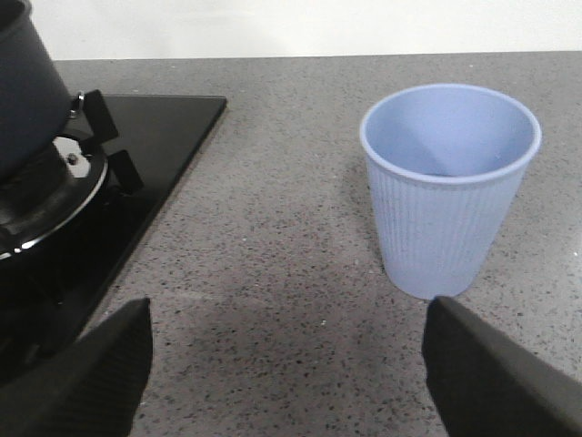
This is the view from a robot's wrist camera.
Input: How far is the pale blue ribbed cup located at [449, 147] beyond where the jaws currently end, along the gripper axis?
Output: ~16 centimetres
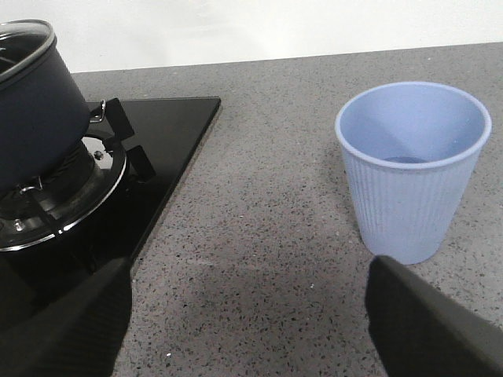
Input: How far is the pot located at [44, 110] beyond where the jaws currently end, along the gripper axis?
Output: ~22 centimetres
